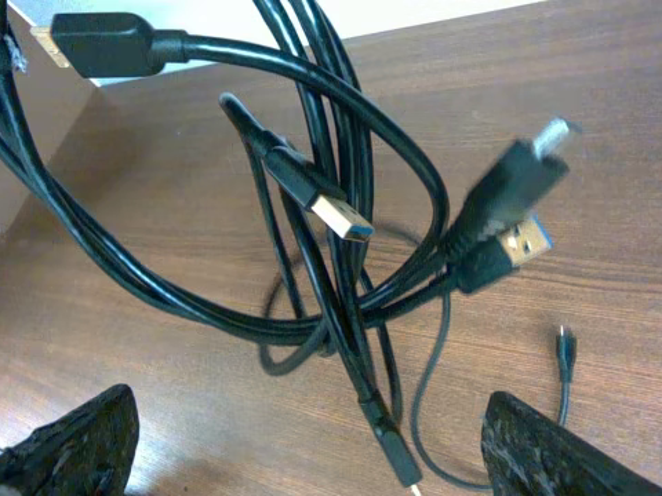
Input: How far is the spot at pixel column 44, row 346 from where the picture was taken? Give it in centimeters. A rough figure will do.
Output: 68 cm, roughly.
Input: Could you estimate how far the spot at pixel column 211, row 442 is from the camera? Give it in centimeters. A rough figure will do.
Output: The spot at pixel column 211, row 442 sits about 49 cm away.
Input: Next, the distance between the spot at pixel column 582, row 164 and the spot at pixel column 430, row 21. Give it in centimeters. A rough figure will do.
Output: Somewhere around 35 cm.
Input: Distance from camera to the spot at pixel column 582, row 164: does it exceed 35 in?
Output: no
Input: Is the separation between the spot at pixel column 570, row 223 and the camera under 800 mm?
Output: yes
